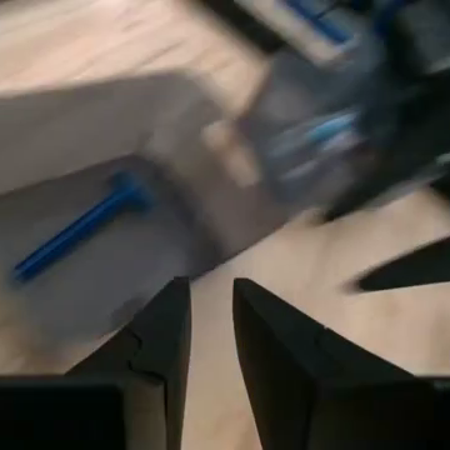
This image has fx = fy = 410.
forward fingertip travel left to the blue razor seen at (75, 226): 15 cm
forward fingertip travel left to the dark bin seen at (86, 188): 20 cm
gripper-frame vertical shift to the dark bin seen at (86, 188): down: 2 cm
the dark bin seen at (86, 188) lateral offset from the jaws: left: 8 cm
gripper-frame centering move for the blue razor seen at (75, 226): left: 8 cm; down: 3 cm
